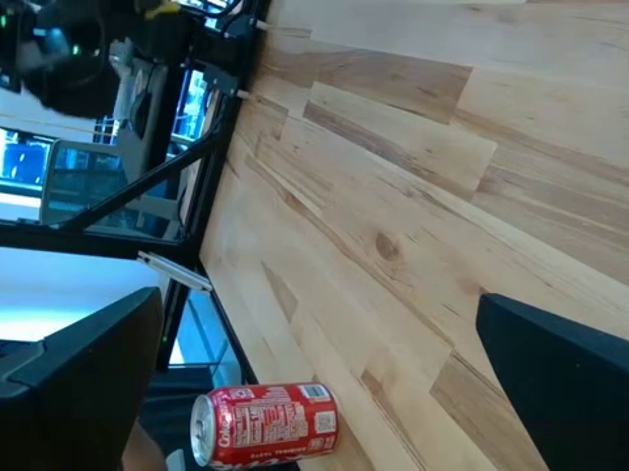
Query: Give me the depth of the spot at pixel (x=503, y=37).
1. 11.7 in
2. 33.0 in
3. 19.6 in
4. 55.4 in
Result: 1. 11.7 in
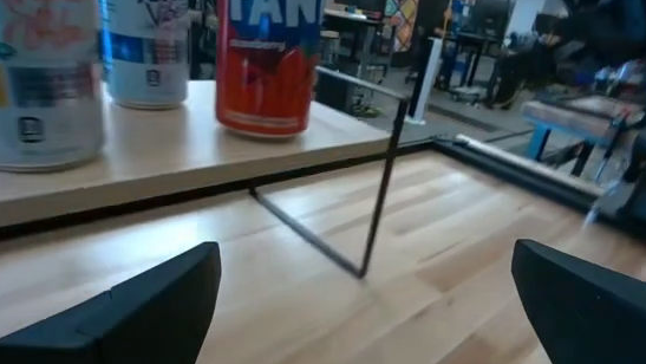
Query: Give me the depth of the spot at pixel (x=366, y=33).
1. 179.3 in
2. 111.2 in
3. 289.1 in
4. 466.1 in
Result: 1. 179.3 in
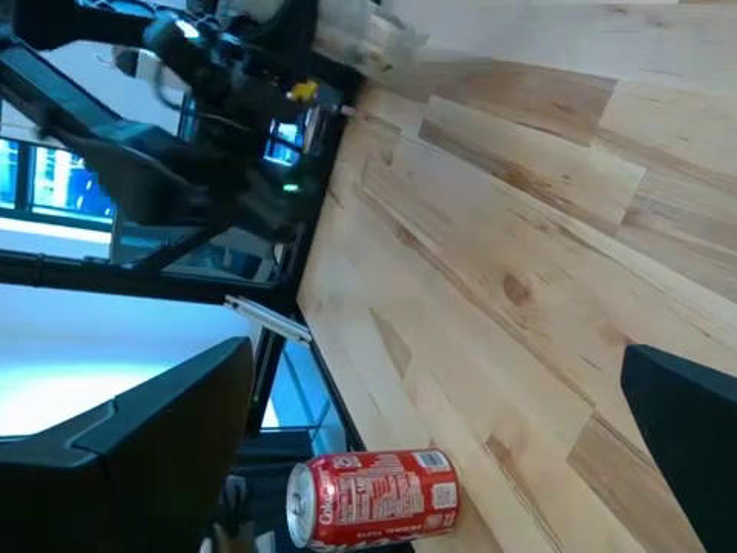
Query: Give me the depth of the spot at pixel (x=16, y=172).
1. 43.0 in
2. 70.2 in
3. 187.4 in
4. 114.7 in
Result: 4. 114.7 in
